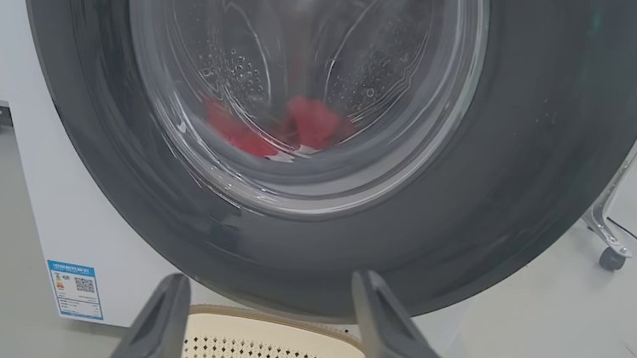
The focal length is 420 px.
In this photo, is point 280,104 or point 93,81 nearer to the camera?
point 93,81

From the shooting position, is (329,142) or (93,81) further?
(329,142)

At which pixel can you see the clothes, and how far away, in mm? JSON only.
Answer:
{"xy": [315, 122], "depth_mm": 505}

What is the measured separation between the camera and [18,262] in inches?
22.88

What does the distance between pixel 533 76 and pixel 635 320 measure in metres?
0.860

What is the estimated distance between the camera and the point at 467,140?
0.412 metres

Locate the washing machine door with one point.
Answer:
(572,124)

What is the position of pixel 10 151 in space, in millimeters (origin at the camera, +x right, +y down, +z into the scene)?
(-649, -64, 817)

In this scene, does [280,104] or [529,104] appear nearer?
[529,104]

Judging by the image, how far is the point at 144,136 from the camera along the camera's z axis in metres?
0.402

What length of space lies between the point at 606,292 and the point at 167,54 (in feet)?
3.480

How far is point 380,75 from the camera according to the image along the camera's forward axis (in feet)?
1.529

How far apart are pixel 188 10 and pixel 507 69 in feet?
0.974

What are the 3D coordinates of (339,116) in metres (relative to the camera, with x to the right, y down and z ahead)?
(0.023, -0.070, 0.499)

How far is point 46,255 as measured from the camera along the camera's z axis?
48.2cm

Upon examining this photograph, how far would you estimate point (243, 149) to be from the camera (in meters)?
0.465

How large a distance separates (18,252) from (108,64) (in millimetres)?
421

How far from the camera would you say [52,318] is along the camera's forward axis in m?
0.521

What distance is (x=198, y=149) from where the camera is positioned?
428 mm
